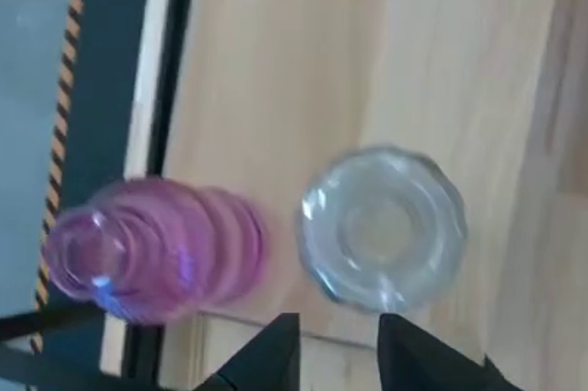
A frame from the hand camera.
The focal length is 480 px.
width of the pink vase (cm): 5.7
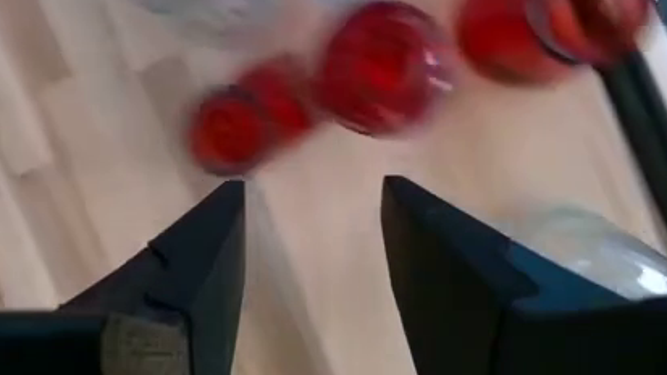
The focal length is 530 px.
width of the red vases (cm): 4.4
